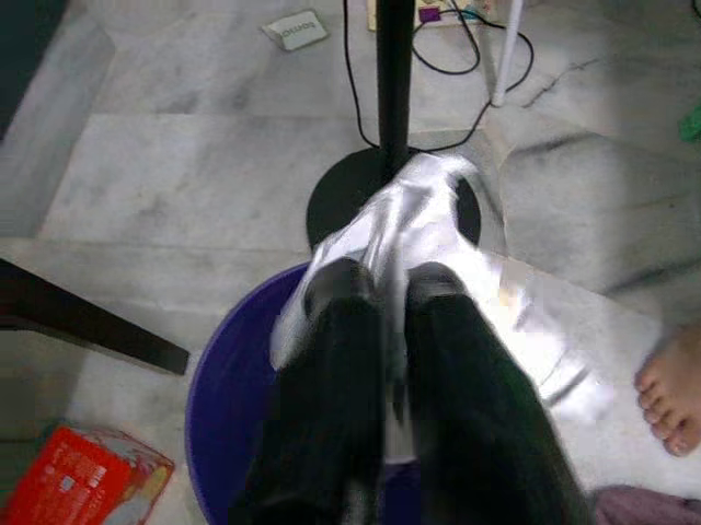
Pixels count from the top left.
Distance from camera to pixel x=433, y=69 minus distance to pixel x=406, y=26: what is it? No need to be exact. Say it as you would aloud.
forty-four centimetres
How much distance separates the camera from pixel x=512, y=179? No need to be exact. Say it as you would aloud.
seventy-five centimetres
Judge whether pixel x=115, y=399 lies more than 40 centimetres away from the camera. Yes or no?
yes
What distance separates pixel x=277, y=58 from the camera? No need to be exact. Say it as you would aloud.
eighty-nine centimetres
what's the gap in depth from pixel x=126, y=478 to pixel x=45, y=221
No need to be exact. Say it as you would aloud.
twenty-eight centimetres
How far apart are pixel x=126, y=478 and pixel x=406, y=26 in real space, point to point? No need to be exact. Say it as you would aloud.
fifty-eight centimetres
